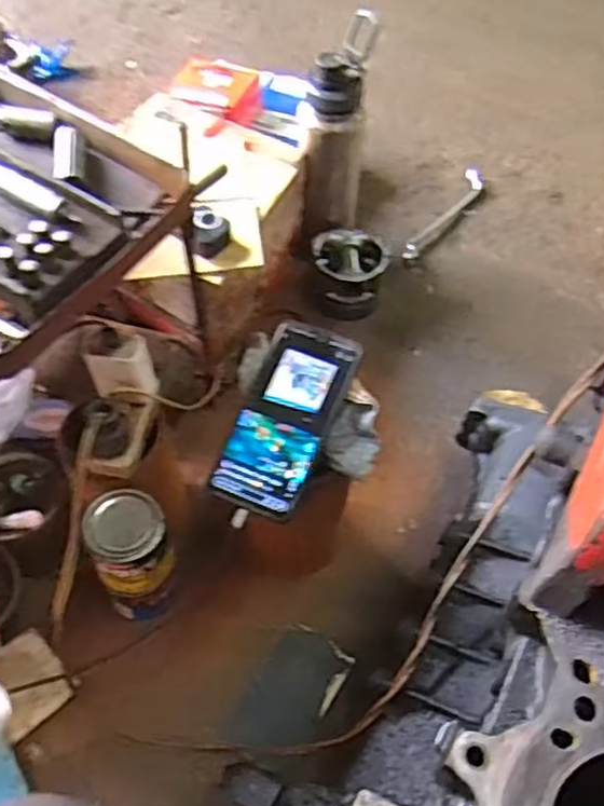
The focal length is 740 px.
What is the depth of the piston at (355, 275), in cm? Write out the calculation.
Edge pixels: (350, 229), (350, 320)
True size parallel to the image plane ≈ 11.9 cm
Apparent size = 320 − 229 = 91 px
Depth = focal length × true size / apparent size = 740 × 11.9 / 91 = 96.8 cm
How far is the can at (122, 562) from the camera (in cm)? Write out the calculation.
Edge pixels: (107, 492), (160, 611)
True size parallel to the image plane ≈ 12.3 cm
Apparent size = √((160 − 107)² + (611 − 492)²) = 130 px
Depth = focal length × true size / apparent size = 740 × 12.3 / 130 = 70.0 cm
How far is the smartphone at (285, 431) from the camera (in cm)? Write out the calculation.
Edge pixels: (324, 329), (245, 510)
True size parallel to the image plane ≈ 16.6 cm
Apparent size = √((324 − 245)² + (510 − 329)²) = 197 px
Depth = focal length × true size / apparent size = 740 × 16.6 / 197 = 62.4 cm
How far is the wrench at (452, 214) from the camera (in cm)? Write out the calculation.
Edge pixels: (482, 173), (406, 264)
True size parallel to the image plane ≈ 17.1 cm
Apparent size = √((482 − 406)² + (264 − 173)²) = 119 px
Depth = focal length × true size / apparent size = 740 × 17.1 / 119 = 106.3 cm
